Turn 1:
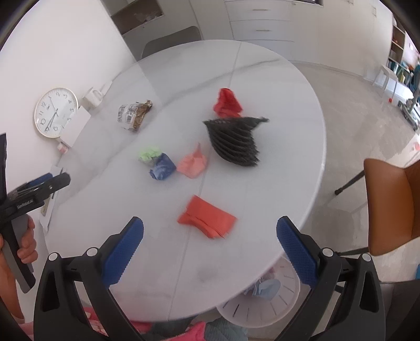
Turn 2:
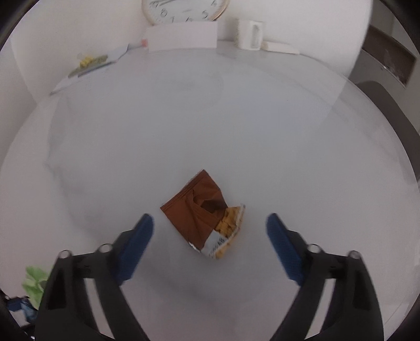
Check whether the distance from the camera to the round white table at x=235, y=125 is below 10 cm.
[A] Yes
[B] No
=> [B] No
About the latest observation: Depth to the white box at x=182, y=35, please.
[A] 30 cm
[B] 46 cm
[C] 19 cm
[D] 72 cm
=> [A] 30 cm
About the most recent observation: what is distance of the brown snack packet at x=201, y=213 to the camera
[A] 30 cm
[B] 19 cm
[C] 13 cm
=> [C] 13 cm
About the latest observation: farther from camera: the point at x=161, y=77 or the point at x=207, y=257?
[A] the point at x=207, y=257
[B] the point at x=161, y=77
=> [B] the point at x=161, y=77
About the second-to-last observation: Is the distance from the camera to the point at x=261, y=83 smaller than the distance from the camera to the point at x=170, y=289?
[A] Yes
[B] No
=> [B] No
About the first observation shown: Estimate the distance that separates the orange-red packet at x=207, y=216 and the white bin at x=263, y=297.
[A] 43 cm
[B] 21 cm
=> [A] 43 cm
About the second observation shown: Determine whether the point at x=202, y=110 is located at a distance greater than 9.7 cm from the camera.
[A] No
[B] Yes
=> [B] Yes
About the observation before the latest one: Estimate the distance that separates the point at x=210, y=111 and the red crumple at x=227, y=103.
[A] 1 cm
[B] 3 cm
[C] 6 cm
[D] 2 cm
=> [C] 6 cm
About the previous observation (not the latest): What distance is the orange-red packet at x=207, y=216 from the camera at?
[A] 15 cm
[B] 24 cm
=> [B] 24 cm
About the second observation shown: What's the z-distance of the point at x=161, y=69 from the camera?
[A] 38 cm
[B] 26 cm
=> [B] 26 cm
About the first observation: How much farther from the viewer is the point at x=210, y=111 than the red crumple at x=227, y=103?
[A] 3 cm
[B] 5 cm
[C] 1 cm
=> [B] 5 cm
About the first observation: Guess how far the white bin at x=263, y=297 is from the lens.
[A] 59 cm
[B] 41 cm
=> [B] 41 cm
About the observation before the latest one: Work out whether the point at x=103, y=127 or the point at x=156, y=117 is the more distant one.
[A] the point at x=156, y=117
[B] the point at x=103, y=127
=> [B] the point at x=103, y=127
